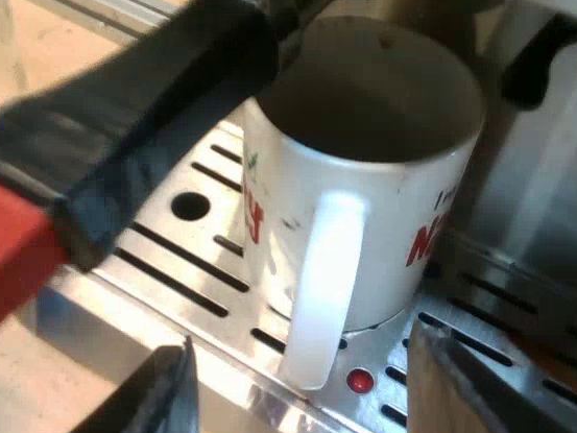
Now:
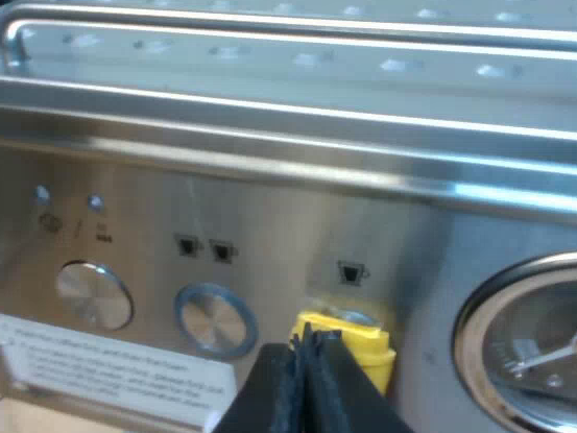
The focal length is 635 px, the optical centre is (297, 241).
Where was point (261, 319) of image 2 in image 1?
out of view
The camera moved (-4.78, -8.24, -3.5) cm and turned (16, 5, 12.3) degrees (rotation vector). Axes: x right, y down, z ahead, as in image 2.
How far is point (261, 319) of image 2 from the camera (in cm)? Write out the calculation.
Match in image 1: out of view, so can't triangulate
Estimated depth ~ 13.9 cm
